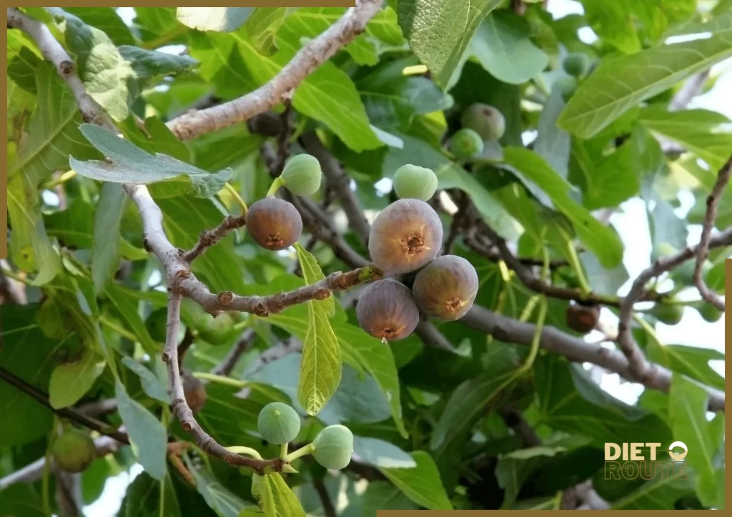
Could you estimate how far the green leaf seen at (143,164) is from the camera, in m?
0.648
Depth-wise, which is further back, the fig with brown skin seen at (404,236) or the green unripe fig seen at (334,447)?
green unripe fig
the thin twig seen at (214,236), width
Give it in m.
0.008
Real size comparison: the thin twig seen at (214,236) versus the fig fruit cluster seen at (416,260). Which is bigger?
fig fruit cluster
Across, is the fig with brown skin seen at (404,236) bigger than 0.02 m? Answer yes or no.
Yes
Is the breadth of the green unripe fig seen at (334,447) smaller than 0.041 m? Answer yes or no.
Yes
